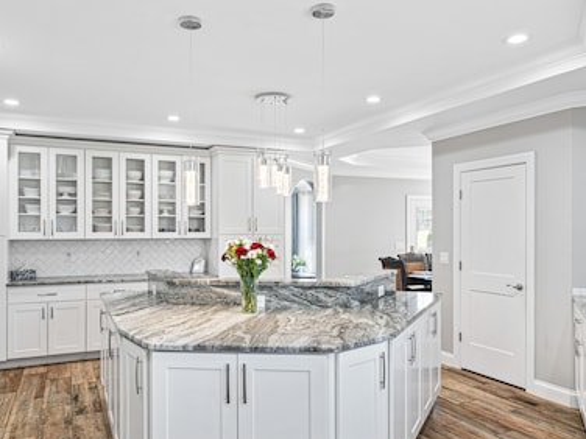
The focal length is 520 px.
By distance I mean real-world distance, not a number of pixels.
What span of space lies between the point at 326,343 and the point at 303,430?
395 mm

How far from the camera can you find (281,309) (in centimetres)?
332

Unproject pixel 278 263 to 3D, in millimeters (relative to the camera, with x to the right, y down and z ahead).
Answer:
(-187, 564, 6463)

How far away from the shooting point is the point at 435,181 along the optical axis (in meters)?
5.30

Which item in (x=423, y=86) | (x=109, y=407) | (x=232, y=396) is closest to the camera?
(x=232, y=396)

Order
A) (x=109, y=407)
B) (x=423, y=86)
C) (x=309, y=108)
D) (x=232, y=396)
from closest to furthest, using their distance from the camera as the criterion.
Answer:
(x=232, y=396) → (x=109, y=407) → (x=423, y=86) → (x=309, y=108)

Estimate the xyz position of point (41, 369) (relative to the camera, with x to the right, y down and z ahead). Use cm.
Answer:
(-252, 151, 509)

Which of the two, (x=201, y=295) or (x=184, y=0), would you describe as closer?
(x=184, y=0)

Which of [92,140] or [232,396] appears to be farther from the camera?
[92,140]

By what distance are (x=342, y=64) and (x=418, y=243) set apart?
6.77m

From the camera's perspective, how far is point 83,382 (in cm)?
462

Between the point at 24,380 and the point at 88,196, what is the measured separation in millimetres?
1992

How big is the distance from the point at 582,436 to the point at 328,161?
245 cm

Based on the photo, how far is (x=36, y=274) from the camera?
5.64 metres

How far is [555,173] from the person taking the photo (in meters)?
4.10

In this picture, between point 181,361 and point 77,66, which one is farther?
point 77,66

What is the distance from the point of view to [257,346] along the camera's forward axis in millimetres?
2246

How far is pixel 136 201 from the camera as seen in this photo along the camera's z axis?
5.89 m

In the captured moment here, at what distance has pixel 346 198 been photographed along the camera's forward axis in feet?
30.1

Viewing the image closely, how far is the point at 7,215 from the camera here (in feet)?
16.6

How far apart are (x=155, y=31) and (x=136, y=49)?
33 cm

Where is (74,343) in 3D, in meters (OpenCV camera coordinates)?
(-2.29, 1.30, 5.33)

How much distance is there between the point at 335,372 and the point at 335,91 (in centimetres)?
276
